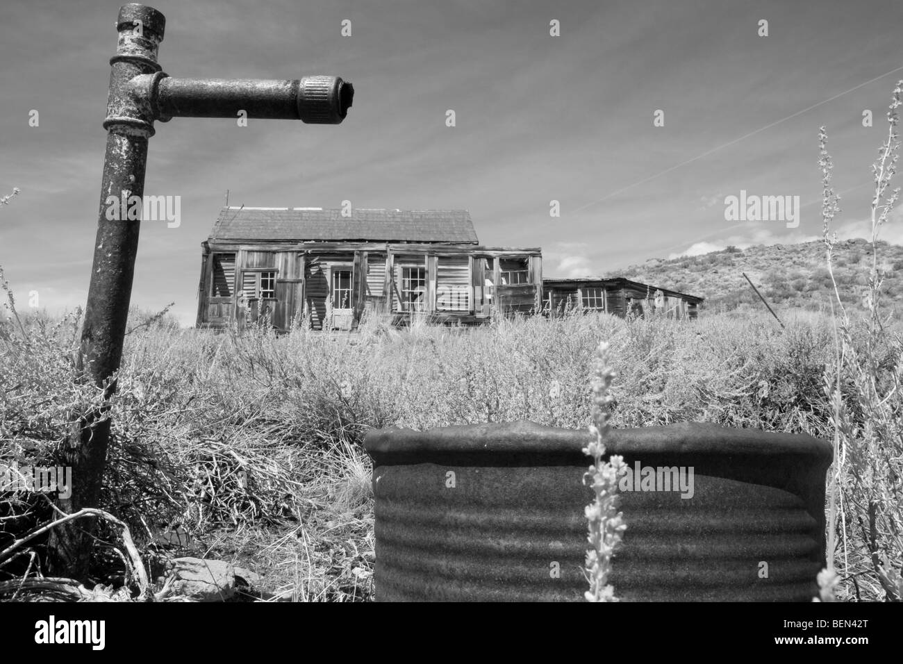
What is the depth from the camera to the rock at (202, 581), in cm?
250.0
